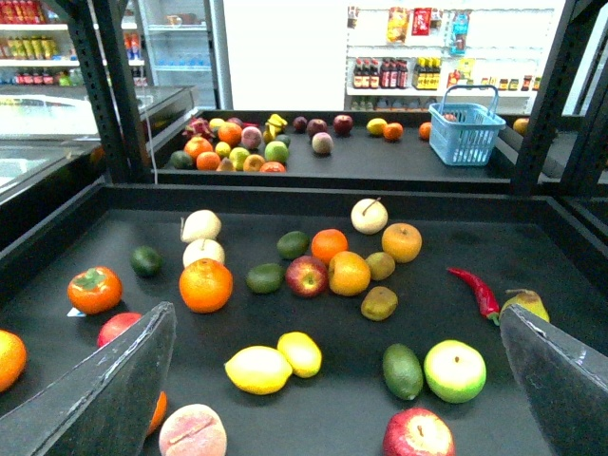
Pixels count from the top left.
(1) Ignoring left-right and up-down, how far ahead of the fingers along the gripper's axis is the red apple at (417, 434)?
A) 12.4 centimeters B) 8.3 centimeters C) 18.6 centimeters
Solution: C)
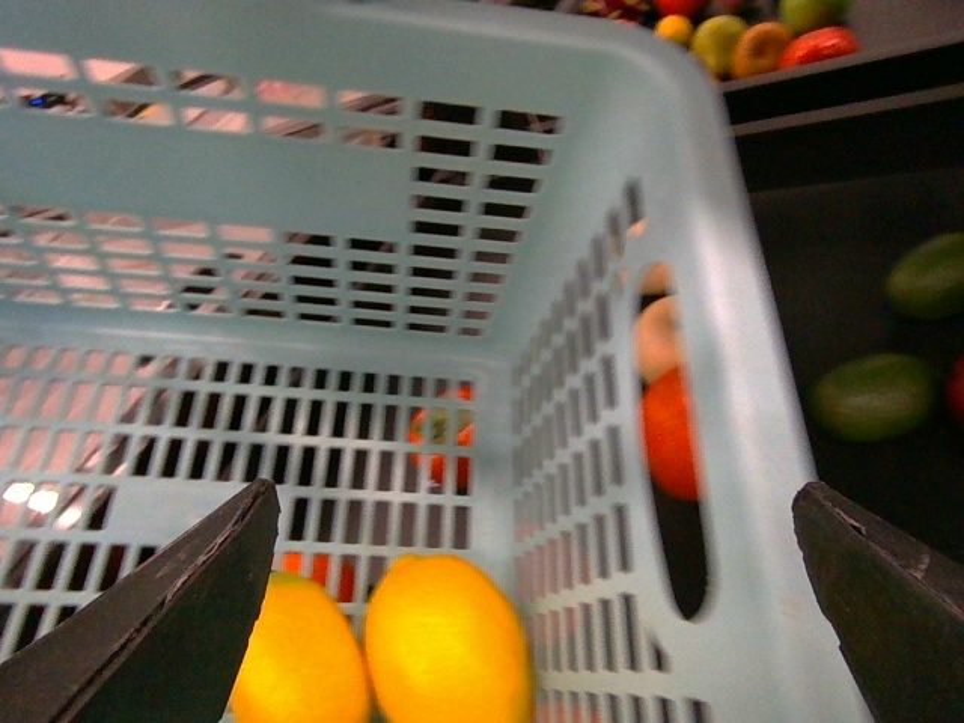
(2) Ignoring left-right and up-down, how far ahead of the fingers along the gripper's axis is the lemon at (448, 634)?
A) 33.3 centimeters B) 3.2 centimeters C) 15.3 centimeters D) 7.0 centimeters
Solution: D)
